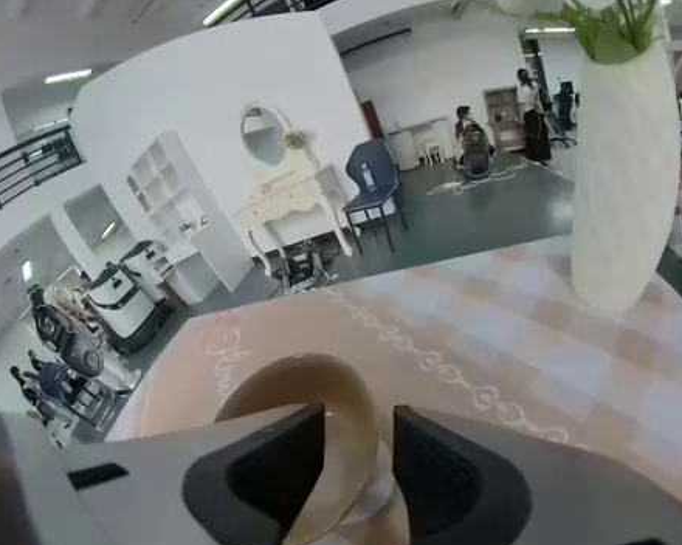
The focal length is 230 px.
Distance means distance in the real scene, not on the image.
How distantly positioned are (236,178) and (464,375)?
9.010 ft

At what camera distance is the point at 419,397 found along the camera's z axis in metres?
0.15

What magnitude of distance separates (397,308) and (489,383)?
11.6 cm

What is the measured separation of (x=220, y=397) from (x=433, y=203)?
252.6 cm

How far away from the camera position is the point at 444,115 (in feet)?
10.95

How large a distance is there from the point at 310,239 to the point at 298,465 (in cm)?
256.4

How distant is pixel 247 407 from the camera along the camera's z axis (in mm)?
121

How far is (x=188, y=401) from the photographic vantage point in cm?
23.6

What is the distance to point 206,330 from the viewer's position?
366 mm

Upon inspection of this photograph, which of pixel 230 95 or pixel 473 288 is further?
pixel 230 95

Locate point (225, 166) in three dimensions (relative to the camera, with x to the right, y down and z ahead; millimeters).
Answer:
(-1232, -1136, 2299)

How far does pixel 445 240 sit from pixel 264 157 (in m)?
1.86

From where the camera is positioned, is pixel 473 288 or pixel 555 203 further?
pixel 555 203

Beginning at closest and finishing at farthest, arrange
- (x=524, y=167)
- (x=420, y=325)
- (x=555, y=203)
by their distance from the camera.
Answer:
(x=420, y=325) < (x=555, y=203) < (x=524, y=167)

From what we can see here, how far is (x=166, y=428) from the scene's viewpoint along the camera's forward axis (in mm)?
211

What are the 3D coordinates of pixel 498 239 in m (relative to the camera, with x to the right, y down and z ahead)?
(1.103, -0.253, 1.446)

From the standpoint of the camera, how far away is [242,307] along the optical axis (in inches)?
14.90

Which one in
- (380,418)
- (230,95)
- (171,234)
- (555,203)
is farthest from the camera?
(171,234)

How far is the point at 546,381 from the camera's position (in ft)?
0.36

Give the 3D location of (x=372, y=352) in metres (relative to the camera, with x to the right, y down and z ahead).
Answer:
(0.028, 0.071, 0.198)

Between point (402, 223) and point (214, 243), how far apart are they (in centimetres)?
204.0

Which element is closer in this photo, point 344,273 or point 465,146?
point 344,273

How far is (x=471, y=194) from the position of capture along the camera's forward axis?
2184 mm
